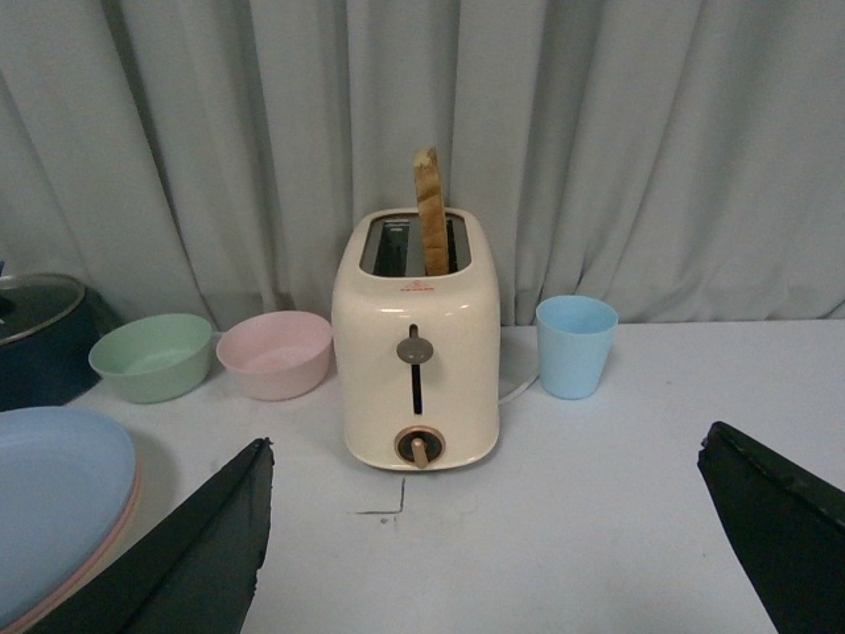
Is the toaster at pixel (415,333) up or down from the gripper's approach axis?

It's down.

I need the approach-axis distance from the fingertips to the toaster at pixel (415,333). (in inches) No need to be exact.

About 9 in, forward only.

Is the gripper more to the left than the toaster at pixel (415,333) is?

Nope

